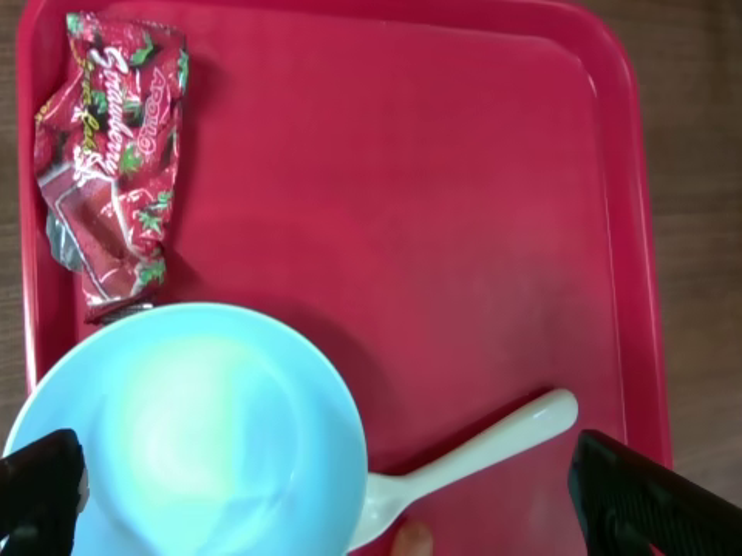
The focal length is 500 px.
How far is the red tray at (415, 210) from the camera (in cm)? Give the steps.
Actual size ≈ 30.1 cm
Edge pixels: (23, 278), (654, 278)
Size in pixels = 654 - 23 = 631 px
Distance from the camera = focal length · actual size / size in pixels = 500 · 30.1 / 631 = 23.9 cm
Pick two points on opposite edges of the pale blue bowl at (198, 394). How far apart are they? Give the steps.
Actual size ≈ 11.2 cm
Edge pixels: (13, 429), (362, 429)
Size in pixels = 362 - 13 = 349 px
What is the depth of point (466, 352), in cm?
25.1
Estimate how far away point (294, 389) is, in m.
0.214
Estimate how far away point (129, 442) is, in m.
0.202
